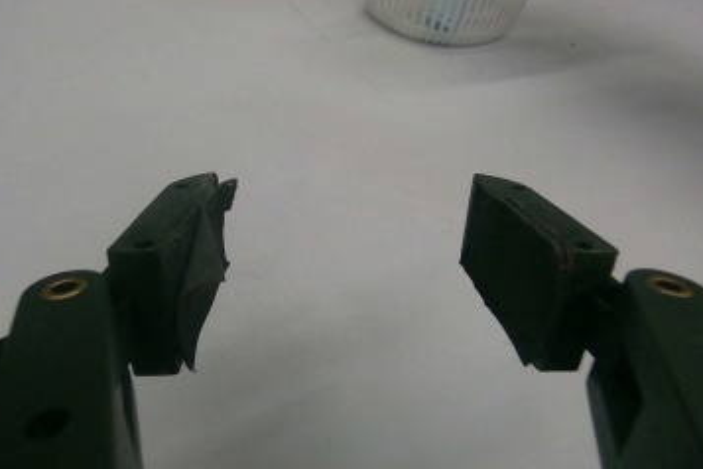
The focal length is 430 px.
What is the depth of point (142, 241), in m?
0.08
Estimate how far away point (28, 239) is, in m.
0.16
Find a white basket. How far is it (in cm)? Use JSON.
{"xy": [440, 20], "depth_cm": 29.9}
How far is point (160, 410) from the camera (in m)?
0.13
